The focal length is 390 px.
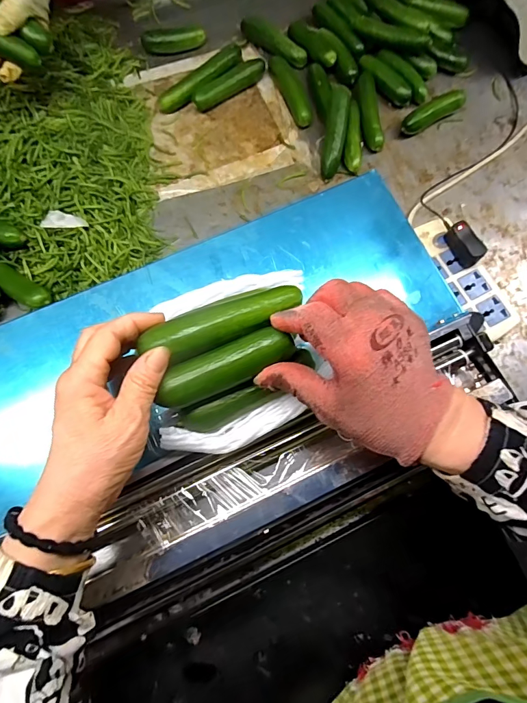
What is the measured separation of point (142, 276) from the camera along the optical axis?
0.370 m

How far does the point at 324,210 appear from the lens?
15.11 inches

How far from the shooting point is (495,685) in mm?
214

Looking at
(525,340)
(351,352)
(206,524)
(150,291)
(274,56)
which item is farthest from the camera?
(274,56)

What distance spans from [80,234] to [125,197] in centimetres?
8.5

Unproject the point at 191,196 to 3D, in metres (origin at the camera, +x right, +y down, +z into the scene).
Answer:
(-0.108, -0.233, 0.584)

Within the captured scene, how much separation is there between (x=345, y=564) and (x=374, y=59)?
709mm

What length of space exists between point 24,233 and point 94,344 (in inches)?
15.23

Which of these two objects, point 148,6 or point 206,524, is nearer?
point 206,524

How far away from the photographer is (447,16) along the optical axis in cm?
63.4

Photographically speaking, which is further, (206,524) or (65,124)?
(65,124)

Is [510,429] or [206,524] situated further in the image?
[206,524]

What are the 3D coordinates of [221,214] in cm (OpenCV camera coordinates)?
(-6.3, -20.4, 57.8)

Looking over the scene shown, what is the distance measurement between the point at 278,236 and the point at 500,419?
9.55 inches

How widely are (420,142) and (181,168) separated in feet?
1.233

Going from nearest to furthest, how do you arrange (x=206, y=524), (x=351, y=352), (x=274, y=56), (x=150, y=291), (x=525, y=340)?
(x=351, y=352) < (x=206, y=524) < (x=150, y=291) < (x=525, y=340) < (x=274, y=56)

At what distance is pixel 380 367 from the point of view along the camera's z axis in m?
0.236

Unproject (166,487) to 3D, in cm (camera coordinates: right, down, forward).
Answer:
(-8.2, 11.5, 32.8)

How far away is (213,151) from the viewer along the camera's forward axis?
23.72 inches

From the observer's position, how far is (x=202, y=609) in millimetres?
343

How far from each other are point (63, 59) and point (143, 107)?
0.147 meters

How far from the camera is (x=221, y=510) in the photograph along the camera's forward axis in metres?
0.316

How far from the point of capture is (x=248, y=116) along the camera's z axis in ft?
2.030
